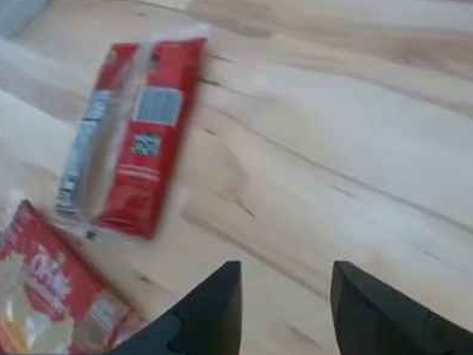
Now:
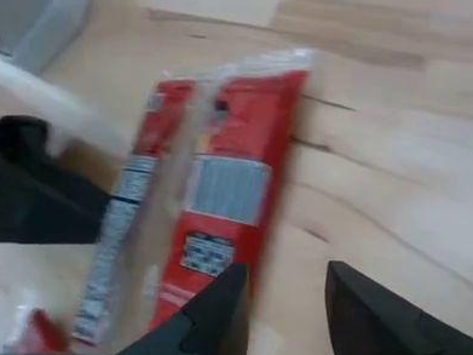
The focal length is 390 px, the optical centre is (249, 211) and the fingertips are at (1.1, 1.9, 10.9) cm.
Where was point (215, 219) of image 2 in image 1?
[151, 124]
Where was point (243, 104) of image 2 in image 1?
[168, 57]
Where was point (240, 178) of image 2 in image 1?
[166, 99]
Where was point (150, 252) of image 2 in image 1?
[110, 148]
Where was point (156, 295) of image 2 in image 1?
[114, 171]
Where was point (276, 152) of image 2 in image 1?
[187, 85]
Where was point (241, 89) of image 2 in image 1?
[167, 47]
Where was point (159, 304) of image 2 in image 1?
[115, 177]
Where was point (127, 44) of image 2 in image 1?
[87, 16]
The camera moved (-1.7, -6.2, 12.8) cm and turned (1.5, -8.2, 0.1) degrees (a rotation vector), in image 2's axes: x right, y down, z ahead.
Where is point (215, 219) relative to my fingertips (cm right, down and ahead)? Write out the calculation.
Same point in image 1: (151, 124)
Lens distortion: small
Corrected for the turn = (151, 124) rotated by (-1.5, 8.2, -0.1) degrees = (209, 137)
Parallax in y = 137 - 219 = -82 px
Pixels from centre = 137 - 211 = -74 px
Depth = (focal length * move down - pixels from centre * move ahead) / parallax = (390 * (-6.2) - (-74) * 12.8) / (-82) = (-2418 - (-947.2)) / (-82) = -1470.8 / (-82) = 17.9 cm
Right of the camera = (x - centre x) * depth / focal length = (215 - 249) * 17.9 / 390 = -1.6 cm
Down from the camera = (y - centre y) * depth / focal length = (219 - 211) * 17.9 / 390 = 0.4 cm
From the fingertips = (right, down, depth) - fingertips = (-1.6, 0.4, 17.9) - (1.1, 1.9, 10.9) = (-2.7, -1.5, 7.0) cm
Between the fingers? no
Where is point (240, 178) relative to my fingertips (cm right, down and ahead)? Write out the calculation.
Same point in image 1: (166, 99)
Lens distortion: small
Corrected for the turn = (166, 99) rotated by (-1.5, 8.2, -0.1) degrees = (223, 112)
Parallax in y = 112 - 178 = -66 px
Pixels from centre = 112 - 211 = -99 px
Depth = (focal length * move down - pixels from centre * move ahead) / parallax = (390 * (-6.2) - (-99) * 12.8) / (-66) = (-2418 - (-1267.2)) / (-66) = -1150.8 / (-66) = 17.4 cm
Right of the camera = (x - centre x) * depth / focal length = (240 - 249) * 17.4 / 390 = -0.4 cm
Down from the camera = (y - centre y) * depth / focal length = (178 - 211) * 17.4 / 390 = -1.5 cm
From the fingertips = (right, down, depth) - fingertips = (-0.4, -1.5, 17.4) - (1.1, 1.9, 10.9) = (-1.5, -3.4, 6.5) cm
Between the fingers? no
